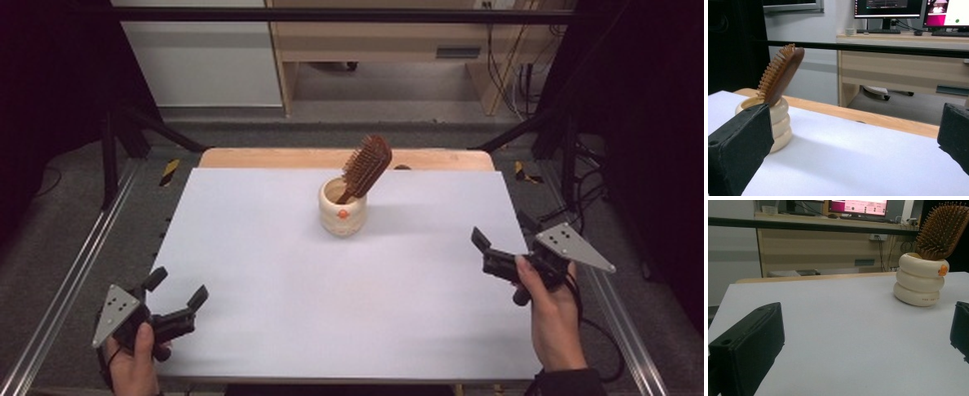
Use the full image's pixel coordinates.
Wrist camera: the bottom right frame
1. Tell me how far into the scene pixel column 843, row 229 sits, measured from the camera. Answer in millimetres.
Its depth is about 1174 millimetres.
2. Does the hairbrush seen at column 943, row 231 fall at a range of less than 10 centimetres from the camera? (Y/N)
N.
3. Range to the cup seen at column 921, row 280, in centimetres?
Approximately 35 centimetres.
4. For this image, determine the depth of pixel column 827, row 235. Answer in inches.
It's about 57 inches away.
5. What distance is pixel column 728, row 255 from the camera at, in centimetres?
The camera is 126 centimetres from pixel column 728, row 255.
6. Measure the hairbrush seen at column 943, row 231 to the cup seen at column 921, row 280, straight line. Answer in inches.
5 inches or so.
